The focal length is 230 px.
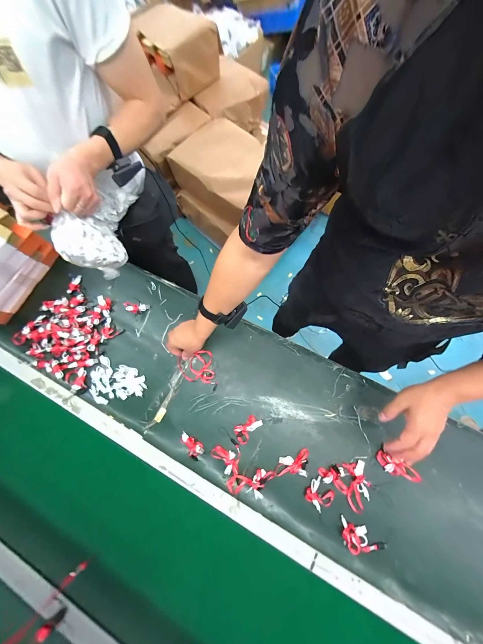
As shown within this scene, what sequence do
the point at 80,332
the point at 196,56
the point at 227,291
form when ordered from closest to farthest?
1. the point at 227,291
2. the point at 80,332
3. the point at 196,56

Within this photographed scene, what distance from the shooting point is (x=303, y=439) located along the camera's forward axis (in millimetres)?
582

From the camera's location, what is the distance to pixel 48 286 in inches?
30.28

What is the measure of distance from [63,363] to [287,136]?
2.468ft

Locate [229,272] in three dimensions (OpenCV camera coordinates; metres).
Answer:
(-0.022, -0.087, 0.406)

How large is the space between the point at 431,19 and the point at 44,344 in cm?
89.0

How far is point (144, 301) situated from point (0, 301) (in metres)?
0.388

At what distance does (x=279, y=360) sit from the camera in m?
0.642

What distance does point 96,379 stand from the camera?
2.097 ft

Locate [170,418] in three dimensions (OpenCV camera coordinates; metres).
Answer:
(-0.187, 0.253, 0.609)

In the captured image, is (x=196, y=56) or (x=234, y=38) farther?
(x=234, y=38)

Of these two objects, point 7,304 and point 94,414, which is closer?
point 94,414

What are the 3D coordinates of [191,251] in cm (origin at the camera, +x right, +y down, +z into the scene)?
(-34.4, -48.0, 158.7)

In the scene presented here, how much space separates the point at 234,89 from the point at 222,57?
4.75 inches

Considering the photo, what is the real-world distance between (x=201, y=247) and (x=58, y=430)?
4.426ft

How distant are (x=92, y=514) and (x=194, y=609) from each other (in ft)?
1.386

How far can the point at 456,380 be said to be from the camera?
40.4 centimetres

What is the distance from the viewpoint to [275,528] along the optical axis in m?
0.529

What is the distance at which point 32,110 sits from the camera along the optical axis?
425 mm

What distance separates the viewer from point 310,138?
212mm

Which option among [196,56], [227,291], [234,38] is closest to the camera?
[227,291]

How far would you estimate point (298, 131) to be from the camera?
0.700ft

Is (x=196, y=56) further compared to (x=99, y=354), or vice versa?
(x=196, y=56)
